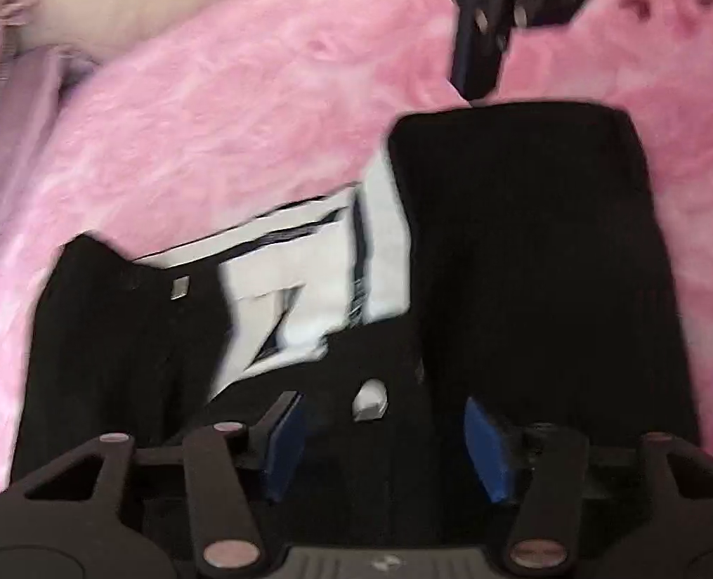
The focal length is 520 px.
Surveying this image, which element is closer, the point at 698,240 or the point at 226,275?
the point at 698,240

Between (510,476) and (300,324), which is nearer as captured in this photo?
(510,476)

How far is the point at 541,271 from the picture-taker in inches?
8.06

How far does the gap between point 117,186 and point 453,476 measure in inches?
16.34

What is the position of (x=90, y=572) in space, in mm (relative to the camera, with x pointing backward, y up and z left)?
(-54, -36, 35)

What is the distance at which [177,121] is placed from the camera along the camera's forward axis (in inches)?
18.23

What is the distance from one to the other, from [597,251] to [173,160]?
0.36 m

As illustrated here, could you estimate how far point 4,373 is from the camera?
39.5 centimetres

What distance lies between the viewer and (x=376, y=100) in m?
0.34

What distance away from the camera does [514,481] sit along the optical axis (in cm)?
8.5

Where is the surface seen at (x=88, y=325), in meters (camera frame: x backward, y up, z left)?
(-0.295, -0.022, 0.167)

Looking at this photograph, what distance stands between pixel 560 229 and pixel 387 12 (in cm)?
28.9

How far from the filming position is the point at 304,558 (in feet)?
0.20

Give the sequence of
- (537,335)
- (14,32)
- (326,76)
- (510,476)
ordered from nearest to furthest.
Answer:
(510,476)
(537,335)
(326,76)
(14,32)

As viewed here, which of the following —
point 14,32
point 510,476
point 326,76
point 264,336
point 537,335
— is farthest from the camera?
point 14,32

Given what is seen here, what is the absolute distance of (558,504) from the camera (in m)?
0.07

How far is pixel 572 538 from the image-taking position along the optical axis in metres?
0.06

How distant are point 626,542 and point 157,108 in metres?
0.56

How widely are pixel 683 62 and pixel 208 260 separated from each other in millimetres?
316

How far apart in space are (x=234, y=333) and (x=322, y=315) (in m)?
0.06

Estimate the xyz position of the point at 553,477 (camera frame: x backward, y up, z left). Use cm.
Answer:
(-7.9, -3.2, -3.3)

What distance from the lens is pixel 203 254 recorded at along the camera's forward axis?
0.33 m

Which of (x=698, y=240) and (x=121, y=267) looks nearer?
(x=698, y=240)
